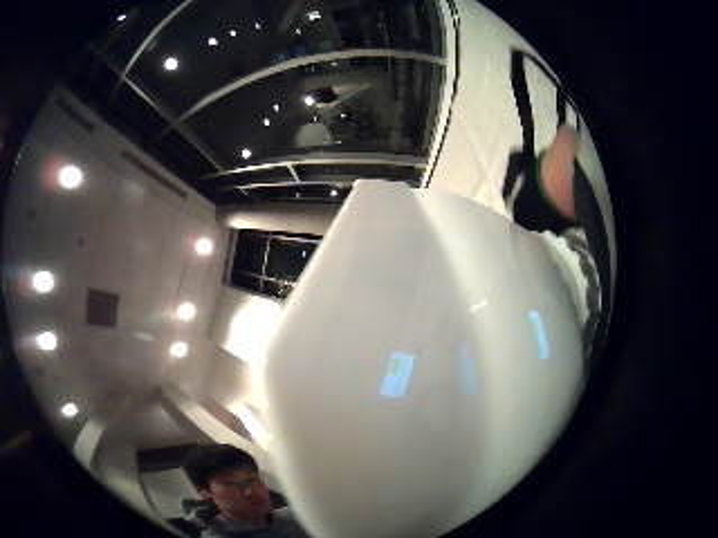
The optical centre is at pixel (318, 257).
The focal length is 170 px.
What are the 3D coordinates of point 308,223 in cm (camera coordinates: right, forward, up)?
(-16.8, 285.0, 57.1)

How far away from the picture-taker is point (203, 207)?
3053 mm

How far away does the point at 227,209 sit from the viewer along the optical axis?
3214mm

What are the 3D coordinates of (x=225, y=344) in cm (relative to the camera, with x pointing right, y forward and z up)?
(-216.4, 345.9, -202.7)

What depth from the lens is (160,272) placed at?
234.0 cm

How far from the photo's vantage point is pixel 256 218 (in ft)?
10.073

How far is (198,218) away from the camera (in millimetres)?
3006

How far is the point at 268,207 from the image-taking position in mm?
2993

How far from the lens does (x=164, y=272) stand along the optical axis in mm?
2437

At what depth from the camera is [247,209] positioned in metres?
3.091

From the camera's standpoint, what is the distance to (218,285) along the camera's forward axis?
3877mm

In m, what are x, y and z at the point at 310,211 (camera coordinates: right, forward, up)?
(-0.129, 2.802, 0.750)
